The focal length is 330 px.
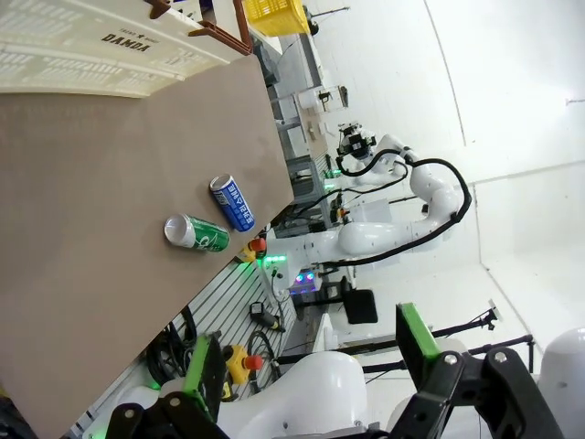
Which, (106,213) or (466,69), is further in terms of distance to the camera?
(466,69)

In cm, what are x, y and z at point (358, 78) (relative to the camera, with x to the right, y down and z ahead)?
(84.4, -228.1, 431.1)

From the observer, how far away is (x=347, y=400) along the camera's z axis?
1.290 feet

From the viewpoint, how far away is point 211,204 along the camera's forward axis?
68.2 cm

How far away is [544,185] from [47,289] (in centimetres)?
555.9

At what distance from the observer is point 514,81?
3.639 m

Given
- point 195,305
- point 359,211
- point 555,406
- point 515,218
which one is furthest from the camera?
point 515,218

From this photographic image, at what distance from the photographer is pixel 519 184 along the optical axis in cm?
418.9

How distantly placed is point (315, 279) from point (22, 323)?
3.744 metres

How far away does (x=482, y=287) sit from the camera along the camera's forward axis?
4113 mm

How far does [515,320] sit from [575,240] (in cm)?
224.4

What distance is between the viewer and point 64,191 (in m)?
0.319

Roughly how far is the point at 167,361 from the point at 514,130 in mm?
5076

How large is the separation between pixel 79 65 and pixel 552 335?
393.7 cm

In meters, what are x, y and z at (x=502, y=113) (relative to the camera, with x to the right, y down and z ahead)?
(2.906, -1.772, 3.895)

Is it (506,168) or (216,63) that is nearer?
(216,63)

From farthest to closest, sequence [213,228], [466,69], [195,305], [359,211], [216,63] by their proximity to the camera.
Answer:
[466,69] > [359,211] > [195,305] > [213,228] > [216,63]

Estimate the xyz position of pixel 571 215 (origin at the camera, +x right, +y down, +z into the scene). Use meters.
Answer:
(4.342, -0.351, 3.998)

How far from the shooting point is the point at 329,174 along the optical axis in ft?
11.334

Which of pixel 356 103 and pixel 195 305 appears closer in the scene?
pixel 195 305

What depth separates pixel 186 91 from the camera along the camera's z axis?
63.2cm

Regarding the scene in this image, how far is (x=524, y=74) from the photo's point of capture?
353.5 cm

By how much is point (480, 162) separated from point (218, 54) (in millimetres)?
4867
